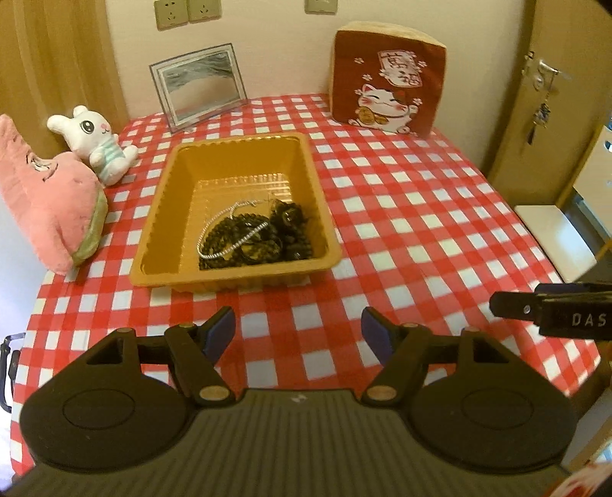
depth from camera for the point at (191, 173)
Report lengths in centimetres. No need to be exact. Around 44 cm
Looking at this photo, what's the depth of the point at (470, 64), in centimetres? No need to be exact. Around 69 cm
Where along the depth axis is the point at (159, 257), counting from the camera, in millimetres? Around 302 mm
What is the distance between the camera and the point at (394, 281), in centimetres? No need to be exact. Around 33 cm
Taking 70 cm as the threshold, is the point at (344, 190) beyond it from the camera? No
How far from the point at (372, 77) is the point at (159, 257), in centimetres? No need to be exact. Around 52 cm
